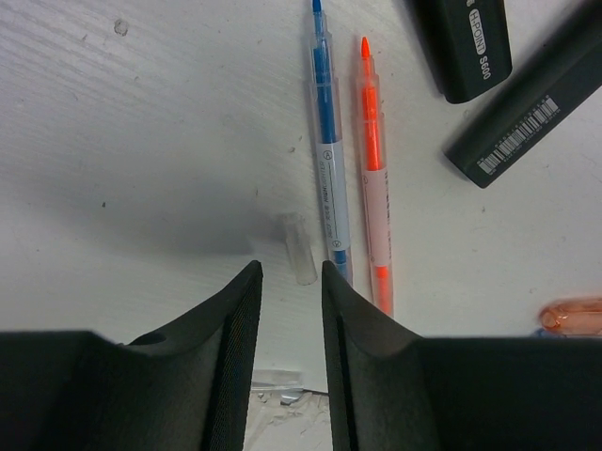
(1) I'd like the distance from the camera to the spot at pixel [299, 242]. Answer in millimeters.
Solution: 159 millimeters
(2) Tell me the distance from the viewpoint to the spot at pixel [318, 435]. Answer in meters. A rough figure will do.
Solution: 0.24 meters
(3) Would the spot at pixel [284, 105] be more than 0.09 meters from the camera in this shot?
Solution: yep
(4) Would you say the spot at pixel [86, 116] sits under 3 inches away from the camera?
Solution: nope
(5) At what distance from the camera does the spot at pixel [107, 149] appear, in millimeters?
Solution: 124 millimeters
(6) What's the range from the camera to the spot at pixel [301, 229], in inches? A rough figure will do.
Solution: 6 inches
